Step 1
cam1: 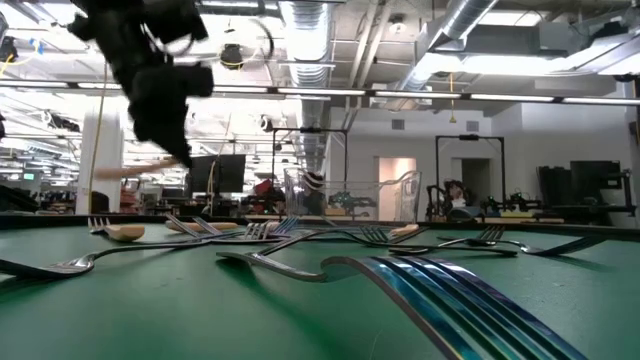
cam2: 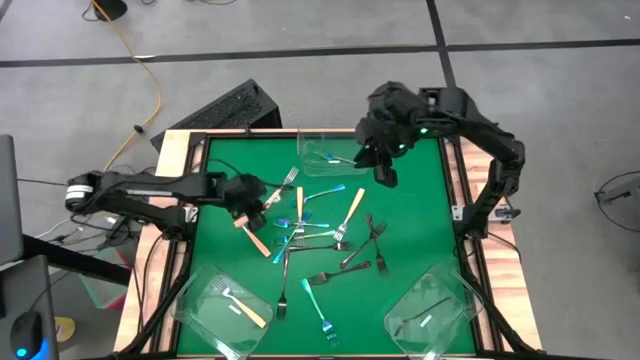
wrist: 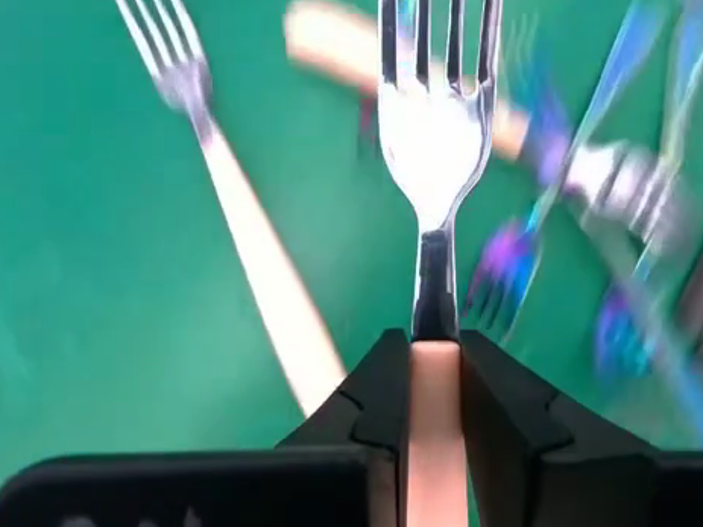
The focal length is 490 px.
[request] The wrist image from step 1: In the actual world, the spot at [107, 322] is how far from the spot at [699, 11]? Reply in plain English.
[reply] Around 11.8 inches, point to point.
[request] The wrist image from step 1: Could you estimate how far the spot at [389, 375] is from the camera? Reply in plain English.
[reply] About 3.2 inches.
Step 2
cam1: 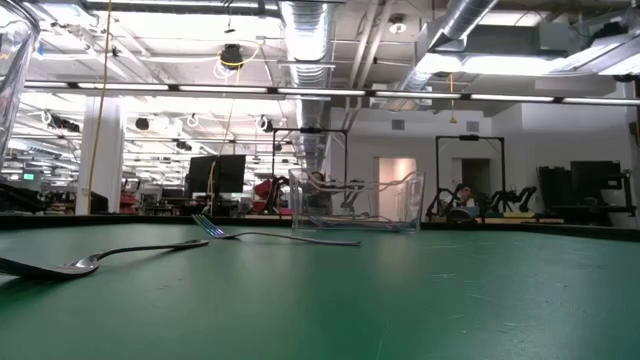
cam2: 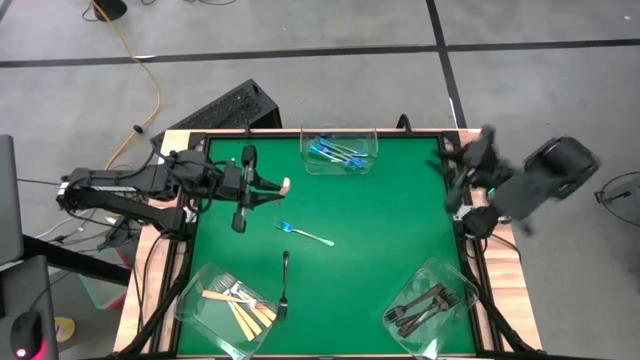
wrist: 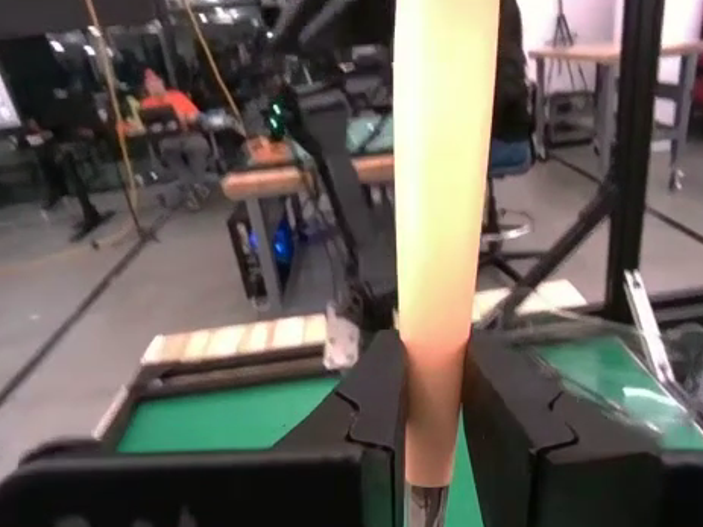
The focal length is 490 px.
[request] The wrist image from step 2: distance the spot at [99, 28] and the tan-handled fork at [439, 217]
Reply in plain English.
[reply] ~200.9 inches
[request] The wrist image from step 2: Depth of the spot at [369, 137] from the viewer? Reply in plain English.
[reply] I'd say 86.1 inches.
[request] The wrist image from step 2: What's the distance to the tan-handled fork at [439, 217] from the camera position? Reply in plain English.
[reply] Maybe 3.1 inches.
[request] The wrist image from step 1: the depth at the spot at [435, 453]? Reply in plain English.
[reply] Close to 3.6 inches.
